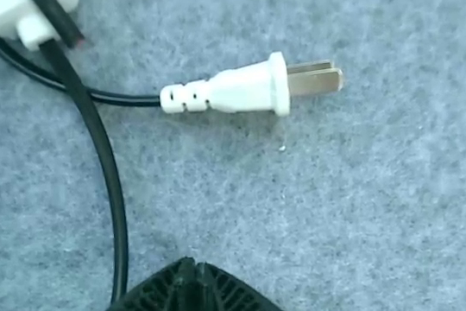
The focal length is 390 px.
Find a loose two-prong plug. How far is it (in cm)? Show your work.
Position in the image: (249, 85)
Endpoints: (189, 112), (334, 66)
Size in the image = √((334 − 189)² + (112 − 66)²) = 152 px
Real size ≈ 4.7 cm
Distance = focal length × real size ÷ size in the image = 390 × 4.7 ÷ 152 = 12.1 cm
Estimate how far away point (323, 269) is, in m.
0.144
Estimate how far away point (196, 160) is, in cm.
13.7
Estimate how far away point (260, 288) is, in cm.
14.5
